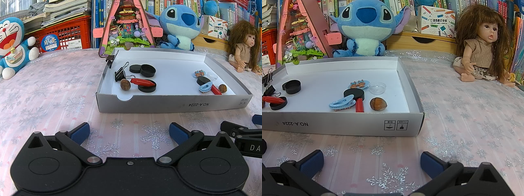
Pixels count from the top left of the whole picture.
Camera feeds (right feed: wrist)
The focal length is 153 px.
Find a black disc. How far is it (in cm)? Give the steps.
Position in the image: (354, 93)
Endpoints: (343, 94), (364, 94)
Size in pixels = 364 - 343 = 21 px
Real size ≈ 3.3 cm
Depth = focal length * real size / size in pixels = 153 * 3.3 / 21 = 24.0 cm
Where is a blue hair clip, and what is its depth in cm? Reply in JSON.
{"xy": [342, 103], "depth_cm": 21.5}
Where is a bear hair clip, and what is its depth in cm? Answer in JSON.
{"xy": [358, 84], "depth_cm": 26.6}
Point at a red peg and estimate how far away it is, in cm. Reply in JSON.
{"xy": [359, 105], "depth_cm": 21.3}
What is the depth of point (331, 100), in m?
0.247
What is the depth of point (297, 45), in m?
0.357
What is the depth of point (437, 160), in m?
0.102
